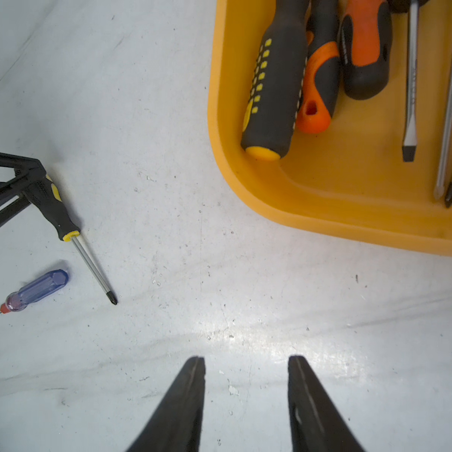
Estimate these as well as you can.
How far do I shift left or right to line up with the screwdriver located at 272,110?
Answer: The left/right displacement of the screwdriver located at 272,110 relative to the tool tip is 11mm right.
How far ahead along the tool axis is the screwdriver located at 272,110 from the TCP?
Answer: The remaining forward travel before the fingers are even with the screwdriver located at 272,110 is 76mm.
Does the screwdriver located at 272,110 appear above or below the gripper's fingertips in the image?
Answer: In the image, the screwdriver located at 272,110 is above the gripper's fingertips.
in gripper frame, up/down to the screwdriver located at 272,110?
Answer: From the hand camera's perspective, the screwdriver located at 272,110 is offset from the gripper centerline by 79mm up.
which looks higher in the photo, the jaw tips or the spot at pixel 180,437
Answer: The jaw tips are higher in the photo.
